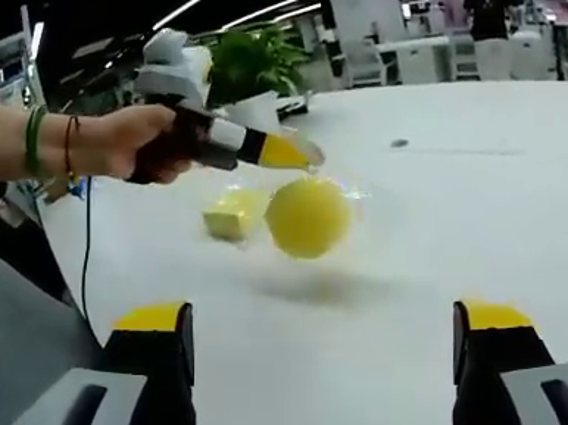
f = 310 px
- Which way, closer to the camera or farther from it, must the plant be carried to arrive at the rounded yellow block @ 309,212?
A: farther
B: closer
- B: closer
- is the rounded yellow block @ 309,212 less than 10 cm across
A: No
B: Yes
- B: Yes
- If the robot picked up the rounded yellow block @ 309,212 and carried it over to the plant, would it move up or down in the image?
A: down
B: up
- B: up
